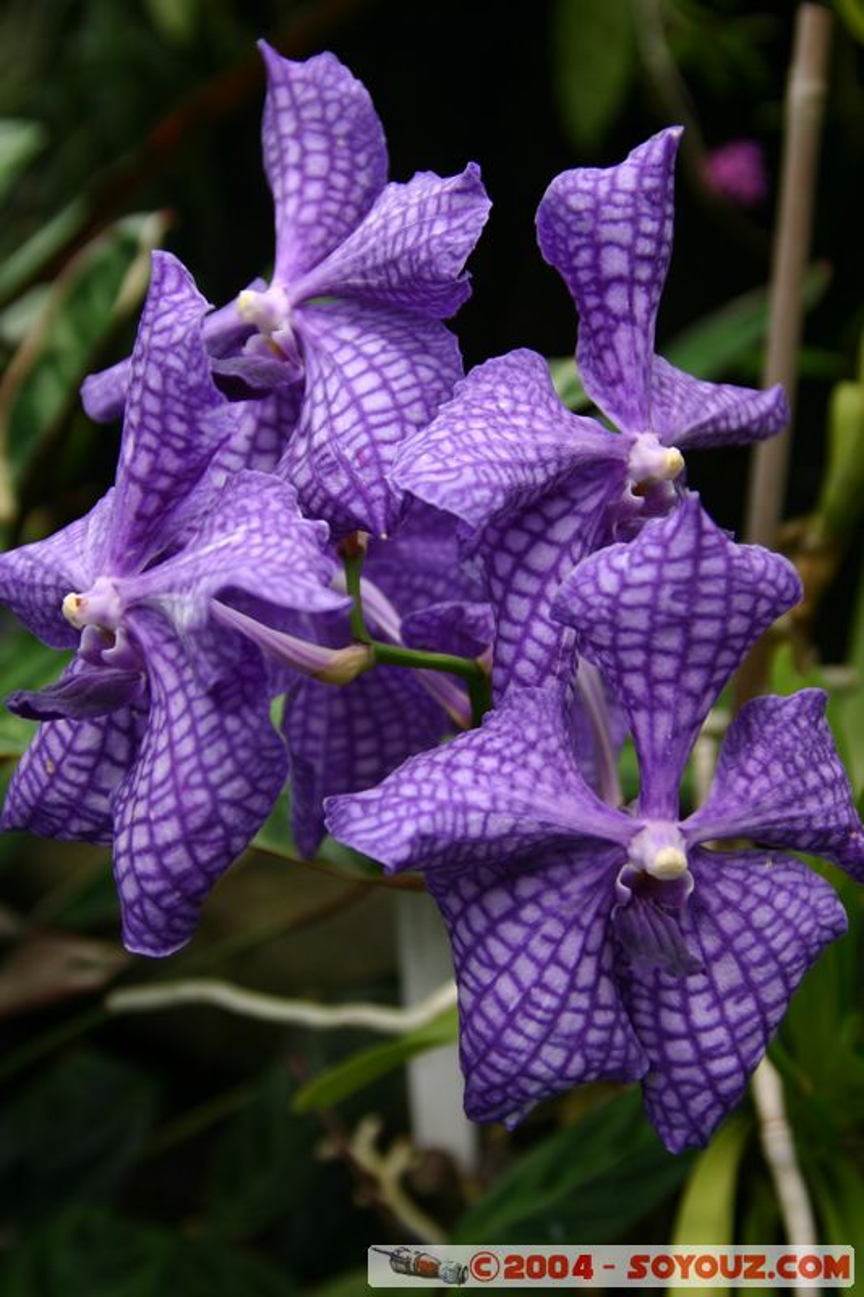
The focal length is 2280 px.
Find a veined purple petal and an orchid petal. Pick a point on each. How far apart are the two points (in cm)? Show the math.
Veined purple petal: at (192, 790), depth ≈ 33.6 cm
Orchid petal: at (162, 419), depth ≈ 34.7 cm
Difference in the image plane ≈ 5.6 cm
Depth difference = 34.7 - 33.6 = 1.1 cm
Straight-line distance = √(difference in the image plane² + depth difference²) = √(5.6² + 1.1²) = 5.7 cm
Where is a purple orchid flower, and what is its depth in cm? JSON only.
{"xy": [556, 449], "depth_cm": 34.7}
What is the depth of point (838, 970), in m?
0.447
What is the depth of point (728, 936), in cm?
34.6
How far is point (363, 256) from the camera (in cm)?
37.0
